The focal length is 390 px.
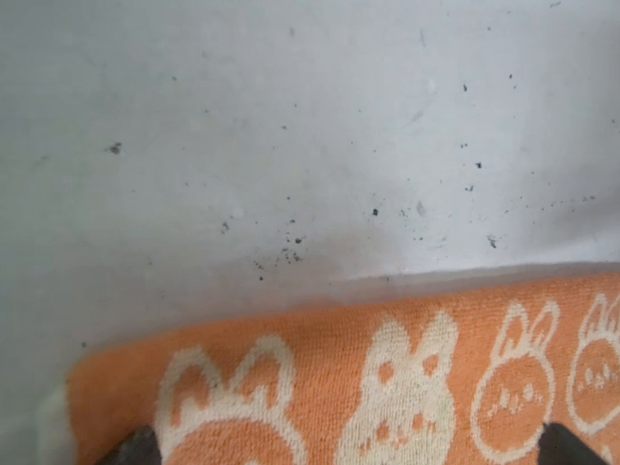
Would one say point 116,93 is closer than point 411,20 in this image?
Yes

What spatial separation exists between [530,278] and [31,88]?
18.4 cm

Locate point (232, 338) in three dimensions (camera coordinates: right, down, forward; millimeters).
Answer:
(-21, 28, 115)

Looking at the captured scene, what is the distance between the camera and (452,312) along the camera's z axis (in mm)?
133

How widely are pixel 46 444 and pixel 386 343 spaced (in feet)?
0.310

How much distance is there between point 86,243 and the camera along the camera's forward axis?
0.105 meters

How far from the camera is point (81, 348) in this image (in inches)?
4.19

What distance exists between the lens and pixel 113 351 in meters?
0.108

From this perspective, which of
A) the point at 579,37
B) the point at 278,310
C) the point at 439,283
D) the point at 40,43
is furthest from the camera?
the point at 579,37

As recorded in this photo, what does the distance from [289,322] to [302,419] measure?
28mm

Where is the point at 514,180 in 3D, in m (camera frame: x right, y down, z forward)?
(0.088, -0.021, 0.156)

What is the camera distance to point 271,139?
120mm

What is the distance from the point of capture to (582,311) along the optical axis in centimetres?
16.4

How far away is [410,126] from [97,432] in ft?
0.413

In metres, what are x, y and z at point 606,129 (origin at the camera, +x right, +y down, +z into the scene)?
(0.149, -0.048, 0.177)

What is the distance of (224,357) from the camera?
0.113m

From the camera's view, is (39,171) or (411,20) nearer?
(39,171)

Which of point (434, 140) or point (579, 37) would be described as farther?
point (579, 37)

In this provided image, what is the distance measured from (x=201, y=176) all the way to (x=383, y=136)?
62 millimetres

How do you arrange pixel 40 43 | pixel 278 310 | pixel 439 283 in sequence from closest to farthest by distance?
pixel 40 43 < pixel 278 310 < pixel 439 283

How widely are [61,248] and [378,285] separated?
9.3 cm

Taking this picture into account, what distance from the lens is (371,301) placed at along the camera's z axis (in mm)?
136

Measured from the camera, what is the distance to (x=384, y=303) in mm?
135
